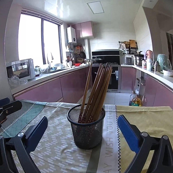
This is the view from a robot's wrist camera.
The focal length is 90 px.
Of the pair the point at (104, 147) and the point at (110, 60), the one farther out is the point at (110, 60).
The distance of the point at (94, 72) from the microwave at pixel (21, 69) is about 1919 mm.
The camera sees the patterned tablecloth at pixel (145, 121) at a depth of 246 mm.
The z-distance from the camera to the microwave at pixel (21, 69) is 739 mm.
